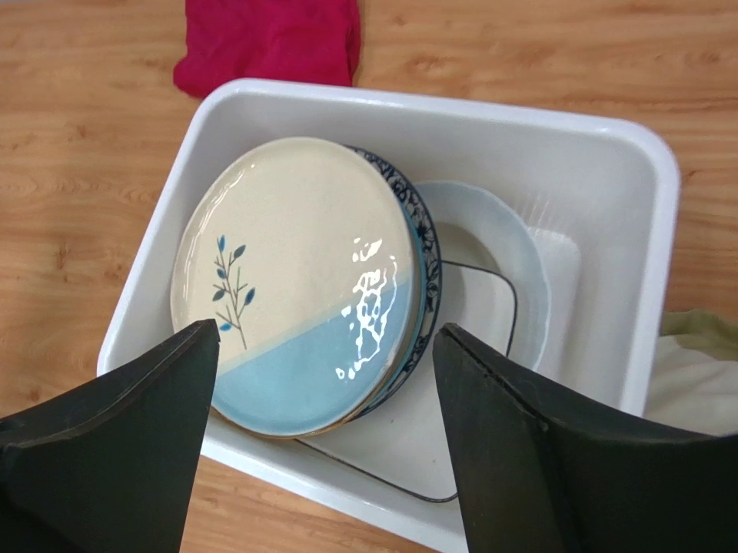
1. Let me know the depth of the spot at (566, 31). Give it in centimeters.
About 53.8 cm.
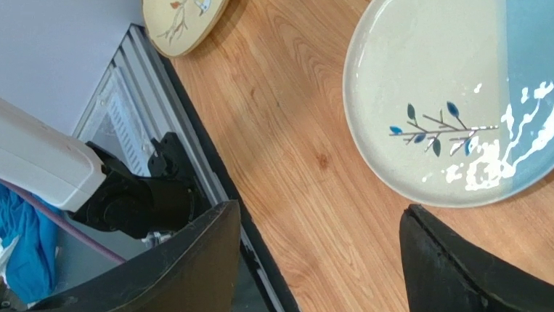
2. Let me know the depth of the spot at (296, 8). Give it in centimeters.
About 49.4 cm.
